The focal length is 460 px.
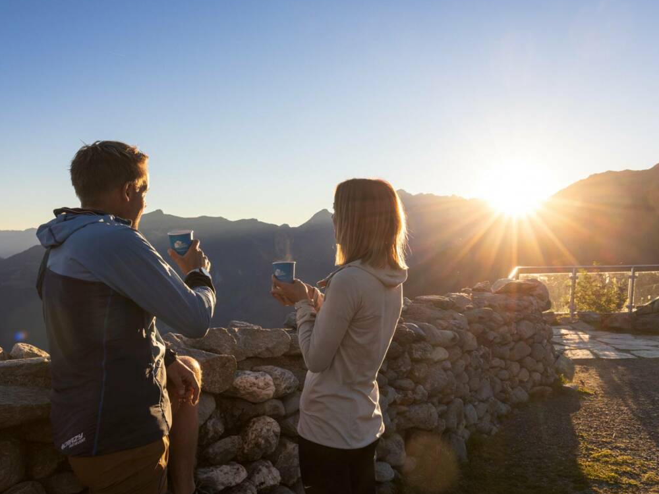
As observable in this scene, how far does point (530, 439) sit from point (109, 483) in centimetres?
469

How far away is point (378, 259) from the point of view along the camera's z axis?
5.79ft

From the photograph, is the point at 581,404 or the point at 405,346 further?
the point at 581,404

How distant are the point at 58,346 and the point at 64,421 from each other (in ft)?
0.79

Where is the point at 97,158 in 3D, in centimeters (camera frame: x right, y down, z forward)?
(-77, -29, 149)

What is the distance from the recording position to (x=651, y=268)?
1167cm

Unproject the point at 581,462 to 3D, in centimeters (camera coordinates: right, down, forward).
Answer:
(232, 199, 437)

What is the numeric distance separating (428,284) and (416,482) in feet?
123

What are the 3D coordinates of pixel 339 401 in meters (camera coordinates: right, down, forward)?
(0.04, 0.60, 1.80)

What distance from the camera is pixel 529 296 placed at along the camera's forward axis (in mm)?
6700

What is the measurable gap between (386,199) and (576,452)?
4152mm

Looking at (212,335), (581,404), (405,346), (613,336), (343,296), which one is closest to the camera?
(343,296)

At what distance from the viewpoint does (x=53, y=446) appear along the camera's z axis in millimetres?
1926

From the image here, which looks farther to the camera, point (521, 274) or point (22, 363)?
point (521, 274)

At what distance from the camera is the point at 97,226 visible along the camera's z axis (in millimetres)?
1309

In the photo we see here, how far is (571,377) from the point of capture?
22.6 ft

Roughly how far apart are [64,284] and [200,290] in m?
0.42

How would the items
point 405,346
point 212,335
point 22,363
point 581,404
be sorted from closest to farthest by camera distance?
1. point 22,363
2. point 212,335
3. point 405,346
4. point 581,404

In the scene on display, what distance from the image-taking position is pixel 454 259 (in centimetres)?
4785

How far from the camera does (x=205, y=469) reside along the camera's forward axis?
8.28ft

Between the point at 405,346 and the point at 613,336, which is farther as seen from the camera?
the point at 613,336

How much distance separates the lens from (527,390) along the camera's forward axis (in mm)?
6208

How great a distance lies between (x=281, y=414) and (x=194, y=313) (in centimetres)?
188
